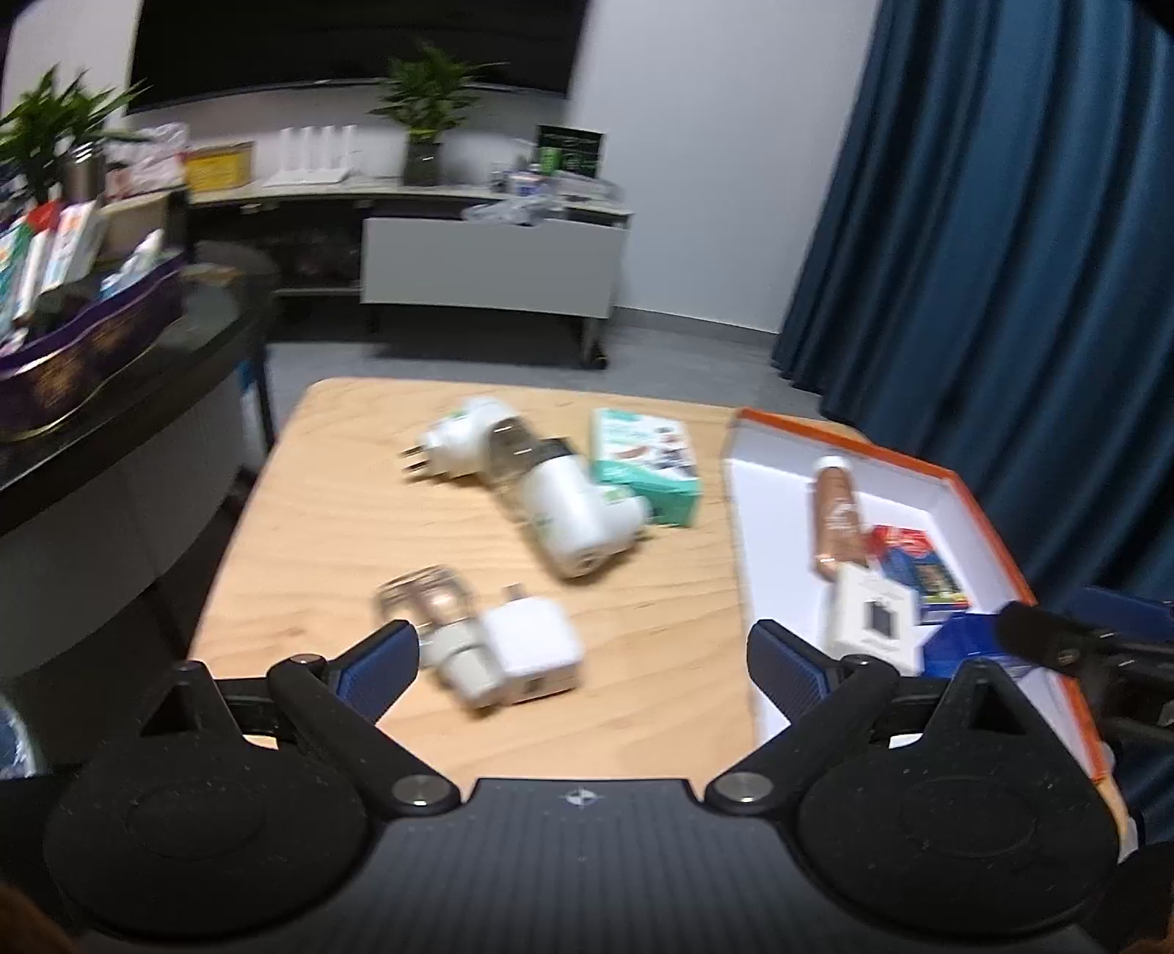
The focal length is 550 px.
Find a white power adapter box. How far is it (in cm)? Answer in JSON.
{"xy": [532, 637], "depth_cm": 24.7}
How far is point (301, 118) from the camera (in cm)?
116.7
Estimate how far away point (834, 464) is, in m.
0.428
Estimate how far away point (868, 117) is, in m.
1.222
